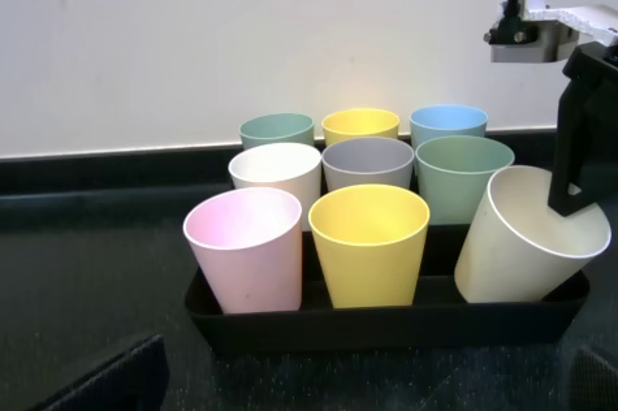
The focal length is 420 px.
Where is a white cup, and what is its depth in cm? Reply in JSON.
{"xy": [530, 254], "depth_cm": 23.9}
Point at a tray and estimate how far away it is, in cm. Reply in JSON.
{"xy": [393, 327], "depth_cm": 27.4}
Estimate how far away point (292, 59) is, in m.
0.47
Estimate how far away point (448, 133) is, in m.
0.40
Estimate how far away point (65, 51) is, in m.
0.47
